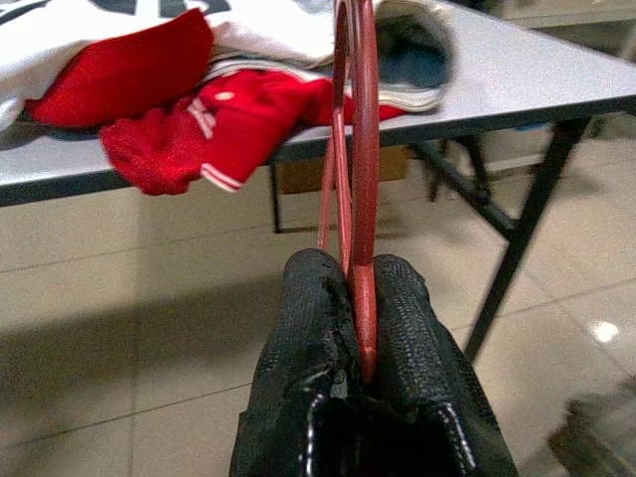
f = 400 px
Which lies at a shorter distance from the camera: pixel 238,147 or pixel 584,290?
pixel 238,147
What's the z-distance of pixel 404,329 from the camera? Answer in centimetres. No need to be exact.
6
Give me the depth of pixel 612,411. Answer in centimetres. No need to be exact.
43
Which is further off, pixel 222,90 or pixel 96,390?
pixel 96,390
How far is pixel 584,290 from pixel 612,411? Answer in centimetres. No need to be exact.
69
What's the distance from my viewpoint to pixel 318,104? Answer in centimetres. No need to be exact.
29
